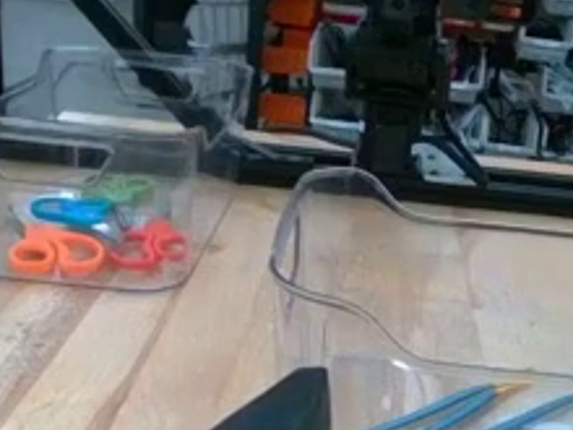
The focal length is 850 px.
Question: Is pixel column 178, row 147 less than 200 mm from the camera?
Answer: No

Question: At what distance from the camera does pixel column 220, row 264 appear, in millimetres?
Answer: ~593 mm

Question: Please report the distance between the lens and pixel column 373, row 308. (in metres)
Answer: ~0.548 m

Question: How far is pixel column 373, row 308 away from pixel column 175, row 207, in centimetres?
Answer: ~14.2 cm

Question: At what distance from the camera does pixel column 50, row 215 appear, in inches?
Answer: ~20.7 in

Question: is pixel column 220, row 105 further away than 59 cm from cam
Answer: Yes

